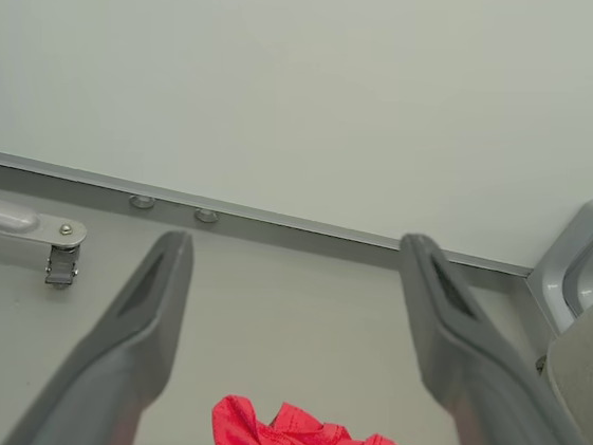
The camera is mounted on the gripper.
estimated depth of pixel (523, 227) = 84.2 centimeters
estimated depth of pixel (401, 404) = 68.9 centimeters
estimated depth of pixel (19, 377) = 55.5 centimeters
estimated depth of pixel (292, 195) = 78.0 centimeters
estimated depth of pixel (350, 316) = 79.6 centimeters
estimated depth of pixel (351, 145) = 73.6 centimeters
